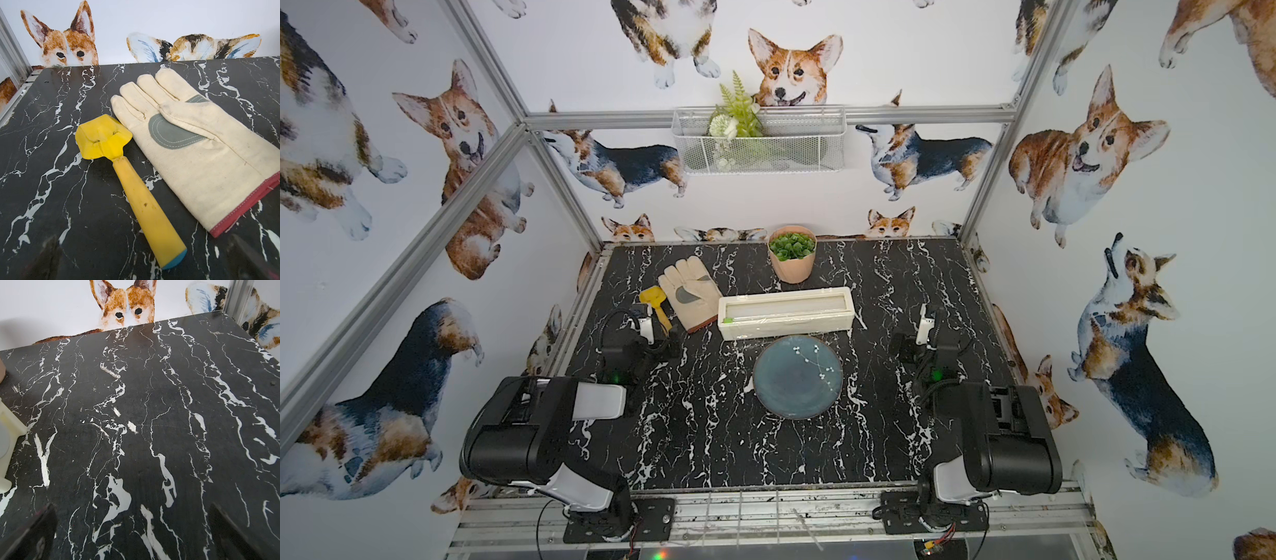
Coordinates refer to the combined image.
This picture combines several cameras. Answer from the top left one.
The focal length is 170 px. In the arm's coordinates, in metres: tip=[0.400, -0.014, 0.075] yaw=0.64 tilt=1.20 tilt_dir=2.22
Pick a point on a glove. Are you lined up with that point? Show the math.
Glove: at (196, 148)
Going straight down, the gripper lands at: (147, 268)
Gap right in the image ≈ 0.063 m
Gap up in the image ≈ 0.116 m
Image right, in the arm's axes = (cos(yaw), sin(yaw)) = (cos(0.64), sin(0.64)) = (0.802, 0.597)
Image up, in the arm's axes = (-sin(yaw), cos(yaw)) = (-0.597, 0.802)
Move = gap right × image right + gap up × image up = 0.063 × (0.802, 0.597) + 0.116 × (-0.597, 0.802) = (-0.019, 0.131) m
New position = tip + move = (0.400, -0.014) + (-0.019, 0.131) = (0.381, 0.117) m
Distance to move = √((-0.019)² + 0.131²) = 0.132 m
Lined up (within 0.02 m)? 0.132 ≥ 0.02, so no
